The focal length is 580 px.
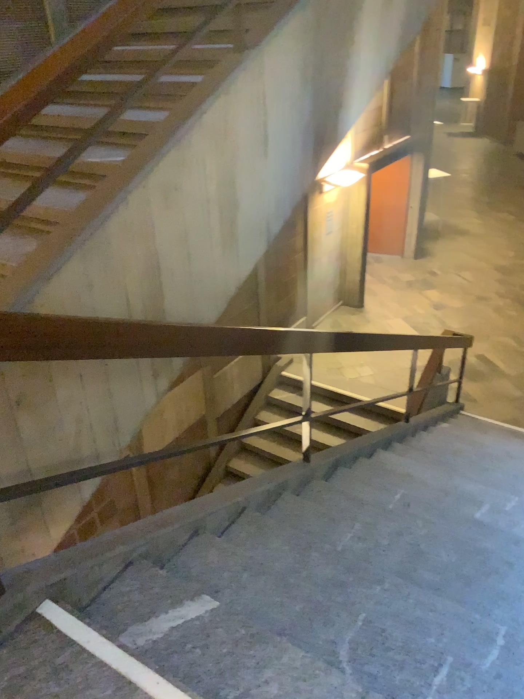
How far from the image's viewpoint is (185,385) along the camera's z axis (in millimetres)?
2334

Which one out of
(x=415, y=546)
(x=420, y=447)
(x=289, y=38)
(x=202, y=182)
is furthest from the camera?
(x=420, y=447)

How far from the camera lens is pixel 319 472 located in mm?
3324

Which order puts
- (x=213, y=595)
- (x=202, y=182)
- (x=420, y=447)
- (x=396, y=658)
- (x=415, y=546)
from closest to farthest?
(x=396, y=658) < (x=213, y=595) < (x=202, y=182) < (x=415, y=546) < (x=420, y=447)

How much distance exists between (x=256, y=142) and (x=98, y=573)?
68.7 inches

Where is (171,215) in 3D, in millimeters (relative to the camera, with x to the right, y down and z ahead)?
(-319, -453, 2080)

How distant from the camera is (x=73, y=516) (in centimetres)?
201

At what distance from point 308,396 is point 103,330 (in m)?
2.11

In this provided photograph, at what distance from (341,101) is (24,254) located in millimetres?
1773

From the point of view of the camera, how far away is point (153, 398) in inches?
87.4

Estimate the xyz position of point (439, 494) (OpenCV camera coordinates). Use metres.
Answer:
(1.06, 0.90, 3.44)

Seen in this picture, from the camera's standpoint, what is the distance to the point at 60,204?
2.69 meters

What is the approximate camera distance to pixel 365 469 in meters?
3.67

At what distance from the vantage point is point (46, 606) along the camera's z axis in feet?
5.22

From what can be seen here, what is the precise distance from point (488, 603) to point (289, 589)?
2.71 ft

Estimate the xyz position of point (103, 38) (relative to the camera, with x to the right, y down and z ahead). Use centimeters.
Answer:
(-46, -89, 169)

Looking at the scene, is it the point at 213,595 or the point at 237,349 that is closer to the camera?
the point at 213,595

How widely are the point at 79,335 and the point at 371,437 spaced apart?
3086 mm

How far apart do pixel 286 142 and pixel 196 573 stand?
1.85 m

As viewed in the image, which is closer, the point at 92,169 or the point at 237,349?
the point at 237,349

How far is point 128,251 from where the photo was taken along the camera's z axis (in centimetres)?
195

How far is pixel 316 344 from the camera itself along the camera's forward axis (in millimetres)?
2775

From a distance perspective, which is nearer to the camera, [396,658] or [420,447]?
[396,658]
